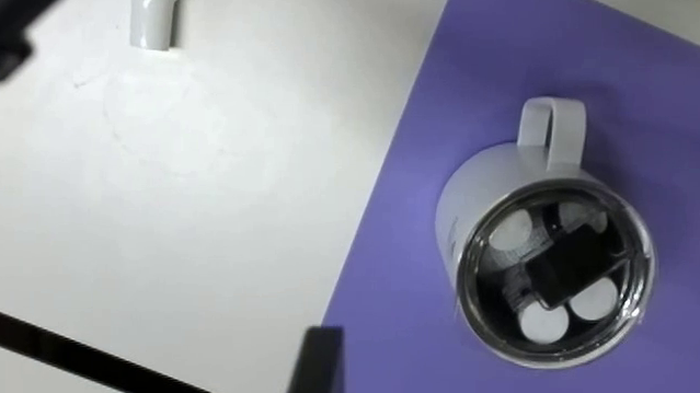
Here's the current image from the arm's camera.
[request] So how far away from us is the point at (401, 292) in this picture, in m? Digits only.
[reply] 0.438
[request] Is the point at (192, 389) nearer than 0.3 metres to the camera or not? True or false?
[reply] false
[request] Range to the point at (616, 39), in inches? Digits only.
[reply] 15.9
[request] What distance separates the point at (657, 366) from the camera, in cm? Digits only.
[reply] 44.7
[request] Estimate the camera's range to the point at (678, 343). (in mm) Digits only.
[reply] 443
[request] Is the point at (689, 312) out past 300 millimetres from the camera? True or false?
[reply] true
